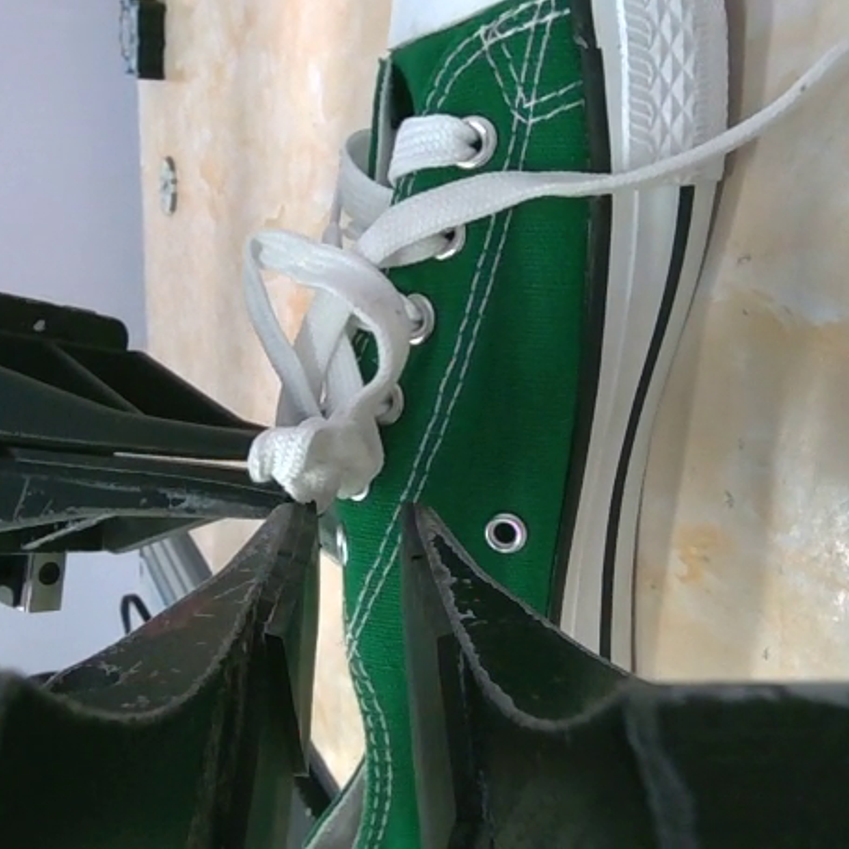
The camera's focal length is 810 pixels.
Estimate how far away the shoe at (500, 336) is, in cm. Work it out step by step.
Real span ~ 8.9 cm
Edge pixels: (260, 232), (655, 403)
Apparent span = sqrt((655 - 260)**2 + (403 - 232)**2) = 430 px
Distance = focal length * real span / apparent span = 810 * 8.9 / 430 = 16.8 cm
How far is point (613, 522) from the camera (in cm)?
17.5
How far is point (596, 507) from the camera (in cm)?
16.9
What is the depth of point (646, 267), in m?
0.150
